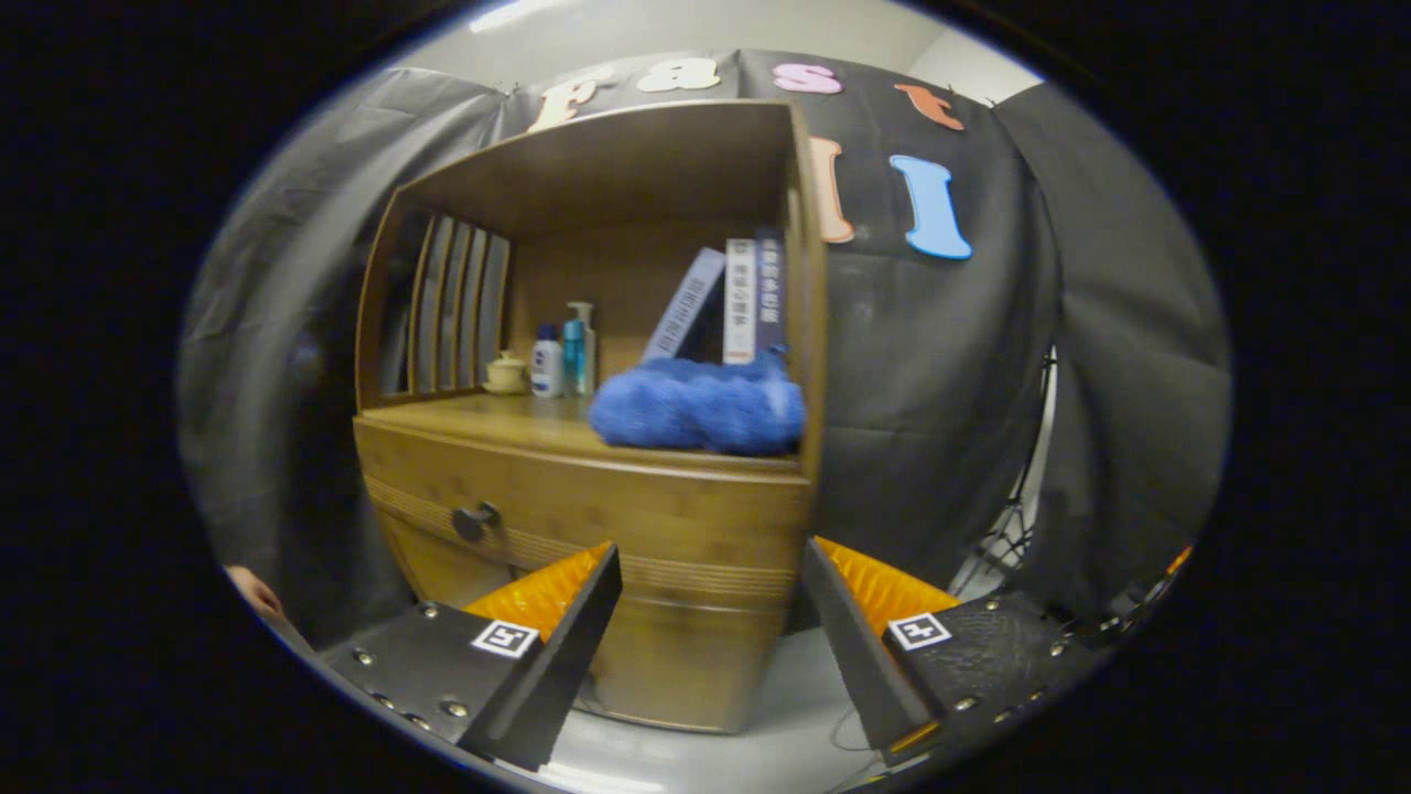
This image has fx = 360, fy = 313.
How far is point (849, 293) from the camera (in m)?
0.616
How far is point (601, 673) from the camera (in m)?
0.321
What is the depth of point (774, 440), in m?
0.257
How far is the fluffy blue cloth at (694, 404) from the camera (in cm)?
28.3
